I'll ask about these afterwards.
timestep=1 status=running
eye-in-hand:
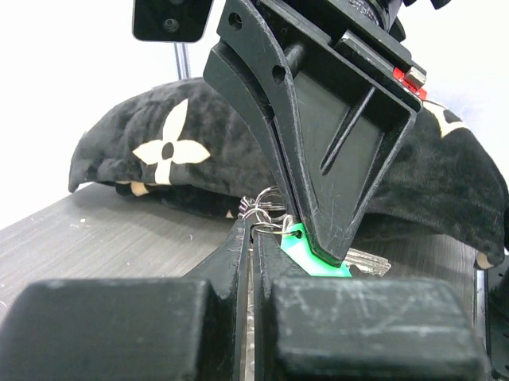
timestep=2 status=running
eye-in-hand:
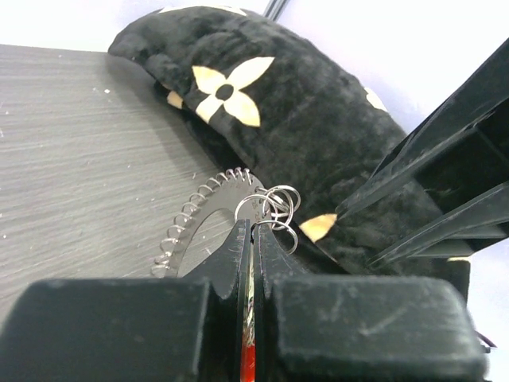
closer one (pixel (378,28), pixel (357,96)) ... Pixel (357,96)
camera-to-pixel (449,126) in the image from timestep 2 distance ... 0.155 m
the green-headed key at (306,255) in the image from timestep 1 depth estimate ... 0.121 m
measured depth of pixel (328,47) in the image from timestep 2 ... 0.716 m
